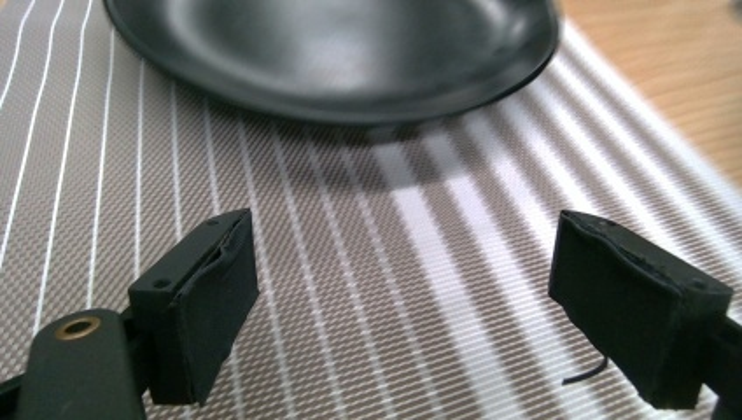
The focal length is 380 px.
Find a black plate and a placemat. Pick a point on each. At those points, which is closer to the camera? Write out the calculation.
Black plate: pixel (336, 62), depth: about 18.2 cm
Placemat: pixel (408, 328), depth: about 11.6 cm
Comparison: 11.6 < 18.2
Closer: placemat
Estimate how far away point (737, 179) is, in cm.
16.8
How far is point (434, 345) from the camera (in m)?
0.114
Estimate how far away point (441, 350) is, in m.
0.113
